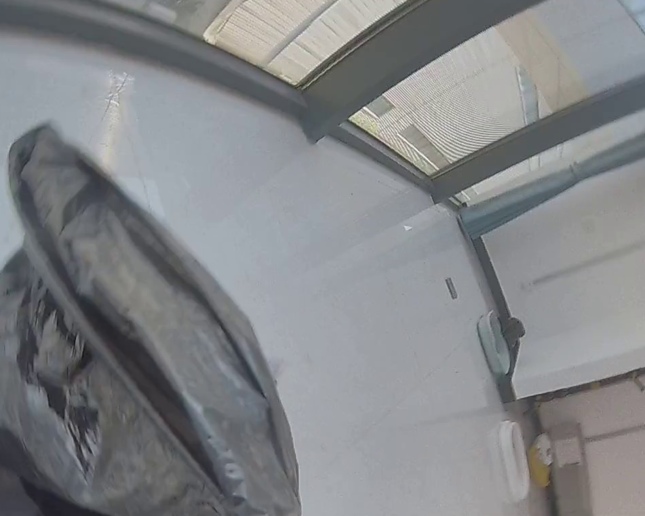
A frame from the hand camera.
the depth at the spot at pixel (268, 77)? 101.2 centimetres.
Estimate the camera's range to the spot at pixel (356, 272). 100.9 centimetres.
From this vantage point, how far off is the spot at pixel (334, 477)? 57.7 centimetres.
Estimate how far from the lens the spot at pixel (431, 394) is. 111.3 centimetres.
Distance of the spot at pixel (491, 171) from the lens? 230.3 centimetres.
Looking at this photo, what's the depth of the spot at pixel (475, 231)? 310.3 centimetres.
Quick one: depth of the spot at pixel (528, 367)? 230.2 centimetres.
